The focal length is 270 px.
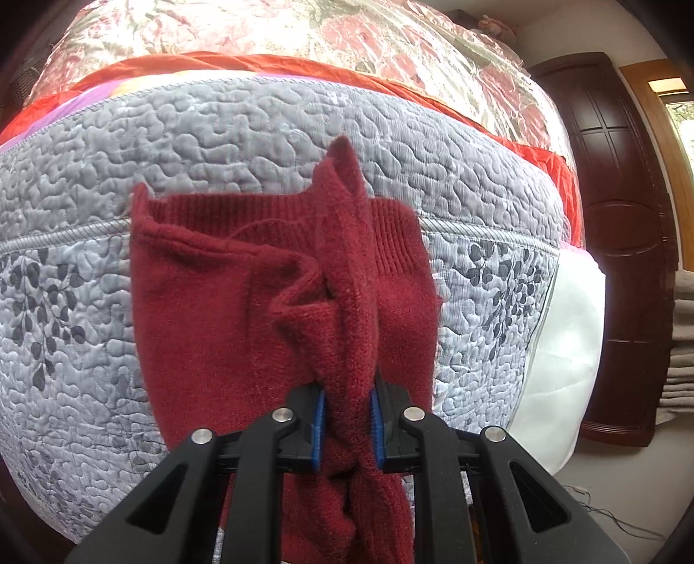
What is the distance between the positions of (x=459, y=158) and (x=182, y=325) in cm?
30.4

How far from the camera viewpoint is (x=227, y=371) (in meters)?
0.16

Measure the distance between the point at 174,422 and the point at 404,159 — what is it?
12.00 inches

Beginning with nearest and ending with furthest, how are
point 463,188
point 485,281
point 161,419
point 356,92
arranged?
1. point 161,419
2. point 356,92
3. point 463,188
4. point 485,281

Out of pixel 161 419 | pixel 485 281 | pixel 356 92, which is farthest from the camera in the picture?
pixel 485 281

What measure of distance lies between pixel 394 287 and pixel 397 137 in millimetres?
145

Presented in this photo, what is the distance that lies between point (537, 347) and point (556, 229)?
236 mm

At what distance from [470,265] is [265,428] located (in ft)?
0.88

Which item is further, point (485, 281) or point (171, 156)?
point (485, 281)

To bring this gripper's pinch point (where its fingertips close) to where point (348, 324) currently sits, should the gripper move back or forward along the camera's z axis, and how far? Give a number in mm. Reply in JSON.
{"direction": "back", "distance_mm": 30}

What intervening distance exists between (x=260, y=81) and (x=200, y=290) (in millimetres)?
204

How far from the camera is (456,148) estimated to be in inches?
9.52

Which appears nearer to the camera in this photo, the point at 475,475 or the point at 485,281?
the point at 475,475

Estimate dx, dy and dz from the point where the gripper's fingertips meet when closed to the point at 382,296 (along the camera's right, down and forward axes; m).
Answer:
(0.030, -0.034, 0.091)

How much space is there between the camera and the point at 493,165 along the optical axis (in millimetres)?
262

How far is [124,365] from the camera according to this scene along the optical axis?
18.4 cm

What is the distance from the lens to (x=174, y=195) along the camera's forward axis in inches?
6.75

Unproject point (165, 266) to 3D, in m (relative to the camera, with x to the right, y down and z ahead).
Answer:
(-0.130, -0.021, 0.158)

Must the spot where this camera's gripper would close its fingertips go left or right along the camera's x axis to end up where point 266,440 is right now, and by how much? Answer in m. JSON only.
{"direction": "left", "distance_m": 0.023}

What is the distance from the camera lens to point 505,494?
0.04 meters

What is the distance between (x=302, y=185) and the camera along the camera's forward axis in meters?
0.21

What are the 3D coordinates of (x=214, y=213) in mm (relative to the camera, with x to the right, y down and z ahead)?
(-97, -60, 170)

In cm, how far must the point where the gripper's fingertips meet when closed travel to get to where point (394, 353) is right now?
10.6

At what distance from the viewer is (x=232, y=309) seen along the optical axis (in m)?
0.16

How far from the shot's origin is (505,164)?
270 mm

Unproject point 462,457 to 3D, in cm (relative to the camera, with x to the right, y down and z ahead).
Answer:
(3.5, 4.8, 6.4)
